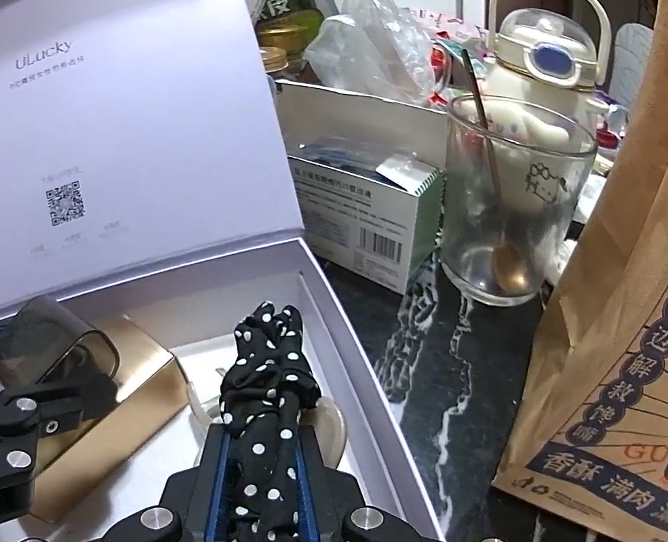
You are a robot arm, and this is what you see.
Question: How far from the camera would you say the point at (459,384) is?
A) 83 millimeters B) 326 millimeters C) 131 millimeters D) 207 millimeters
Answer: D) 207 millimeters

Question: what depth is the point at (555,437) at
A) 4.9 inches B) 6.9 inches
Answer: A) 4.9 inches

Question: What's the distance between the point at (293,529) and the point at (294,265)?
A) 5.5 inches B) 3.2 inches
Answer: A) 5.5 inches

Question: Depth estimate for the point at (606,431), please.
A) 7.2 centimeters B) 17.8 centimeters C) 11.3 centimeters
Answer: C) 11.3 centimeters

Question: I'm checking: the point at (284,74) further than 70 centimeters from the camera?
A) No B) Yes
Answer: A) No

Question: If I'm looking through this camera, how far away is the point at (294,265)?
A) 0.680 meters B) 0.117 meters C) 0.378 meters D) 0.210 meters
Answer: D) 0.210 meters

